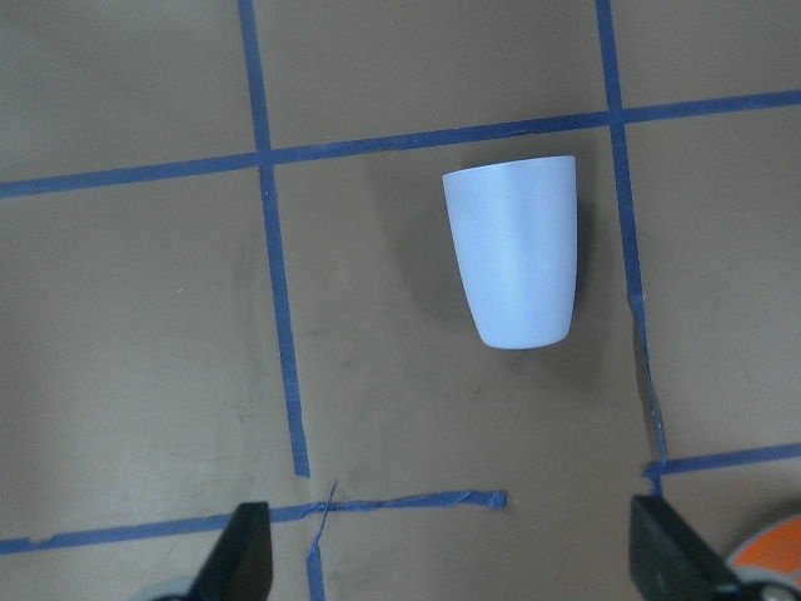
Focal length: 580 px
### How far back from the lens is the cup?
Depth: 12.7 inches.

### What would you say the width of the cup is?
Around 2.7 inches, I'd say.

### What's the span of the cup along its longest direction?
It measures roughly 4.2 inches.

